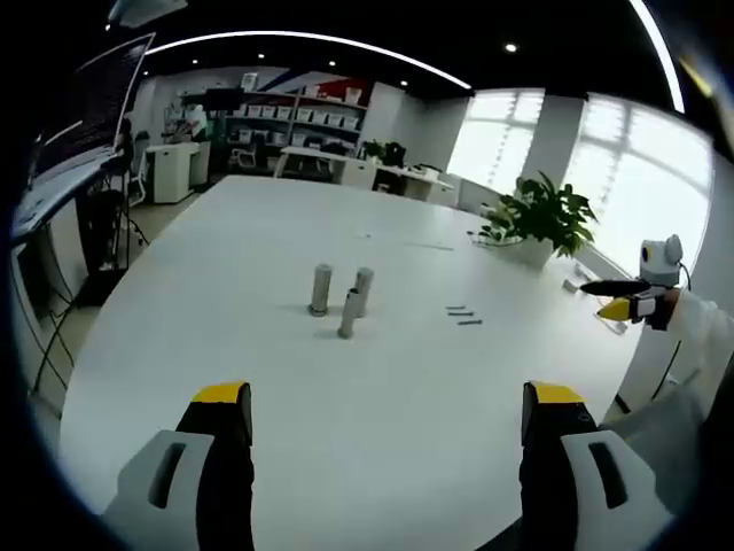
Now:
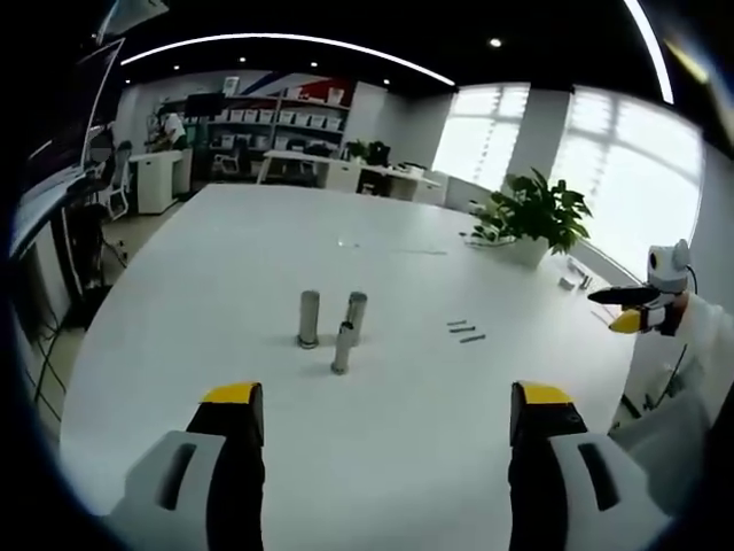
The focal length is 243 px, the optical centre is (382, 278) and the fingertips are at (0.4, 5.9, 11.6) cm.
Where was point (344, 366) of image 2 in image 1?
[349, 332]
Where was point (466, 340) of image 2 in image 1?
[463, 323]
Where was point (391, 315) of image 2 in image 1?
[396, 295]
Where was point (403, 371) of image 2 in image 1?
[402, 342]
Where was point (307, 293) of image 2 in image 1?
[320, 268]
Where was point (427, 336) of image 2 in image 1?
[428, 317]
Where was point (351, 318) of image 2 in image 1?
[358, 286]
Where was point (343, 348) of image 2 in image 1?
[348, 317]
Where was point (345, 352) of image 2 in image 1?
[351, 321]
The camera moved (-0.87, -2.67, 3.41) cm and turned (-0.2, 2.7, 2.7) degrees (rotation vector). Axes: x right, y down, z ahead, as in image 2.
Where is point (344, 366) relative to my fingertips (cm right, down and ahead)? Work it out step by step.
Same point in image 1: (349, 332)
Lens distortion: too large to triangulate
Depth ≈ 23.8 cm
Right of the camera ≈ -4.0 cm
Down from the camera ≈ 9.2 cm
Offset = (right, down, depth) - fingertips = (-4.0, 9.2, 23.8) - (0.4, 5.9, 11.6) = (-4.4, 3.3, 12.2) cm
If I closed now, would that point be between the fingertips? no
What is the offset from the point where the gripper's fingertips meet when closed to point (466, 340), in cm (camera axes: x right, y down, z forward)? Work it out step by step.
Same point in image 1: (463, 323)
Lens distortion: too large to triangulate
Depth ≈ 34.0 cm
Right of the camera ≈ 12.5 cm
Down from the camera ≈ 9.3 cm
Offset = (right, down, depth) - fingertips = (12.5, 9.3, 34.0) - (0.4, 5.9, 11.6) = (12.1, 3.4, 22.4) cm
If I closed now, would that point be between the fingertips? no
